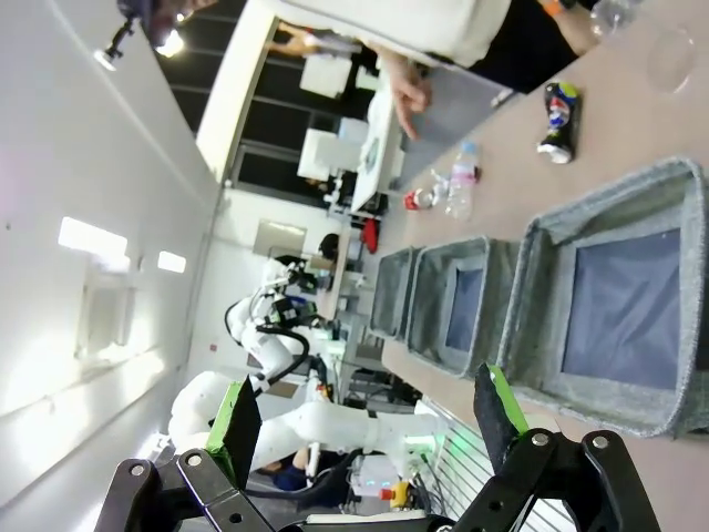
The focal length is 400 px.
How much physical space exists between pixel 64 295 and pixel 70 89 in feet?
4.31

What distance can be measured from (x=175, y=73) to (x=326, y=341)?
4939mm

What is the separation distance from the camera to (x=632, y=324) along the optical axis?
35.2 cm

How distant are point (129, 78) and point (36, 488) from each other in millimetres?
2900

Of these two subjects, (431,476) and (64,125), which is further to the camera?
(64,125)

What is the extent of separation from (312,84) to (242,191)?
1.89 m

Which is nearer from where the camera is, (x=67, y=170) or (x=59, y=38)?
(x=59, y=38)

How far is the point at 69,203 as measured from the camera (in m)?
2.09

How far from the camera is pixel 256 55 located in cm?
542.9

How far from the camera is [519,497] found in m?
0.07

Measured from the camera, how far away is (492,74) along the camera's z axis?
74.9 centimetres

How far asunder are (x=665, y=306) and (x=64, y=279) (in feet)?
9.42

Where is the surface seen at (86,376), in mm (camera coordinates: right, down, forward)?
(-2053, 770, 2612)

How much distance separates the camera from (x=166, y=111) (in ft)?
10.69

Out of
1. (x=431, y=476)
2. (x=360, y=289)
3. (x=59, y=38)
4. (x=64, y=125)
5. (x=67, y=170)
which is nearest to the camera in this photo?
(x=431, y=476)

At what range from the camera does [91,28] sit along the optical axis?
1.72 m

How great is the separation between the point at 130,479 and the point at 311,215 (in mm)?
5956

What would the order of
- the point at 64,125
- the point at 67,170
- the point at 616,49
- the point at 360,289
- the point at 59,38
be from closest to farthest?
the point at 616,49, the point at 59,38, the point at 64,125, the point at 67,170, the point at 360,289

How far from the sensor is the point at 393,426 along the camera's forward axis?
1051mm

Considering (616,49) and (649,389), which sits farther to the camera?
(616,49)

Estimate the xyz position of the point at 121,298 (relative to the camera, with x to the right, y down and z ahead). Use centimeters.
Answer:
(-200.8, 19.2, 314.2)

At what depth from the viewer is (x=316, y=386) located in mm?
2766

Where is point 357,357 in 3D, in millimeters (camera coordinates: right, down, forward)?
(28, 493, 2452)
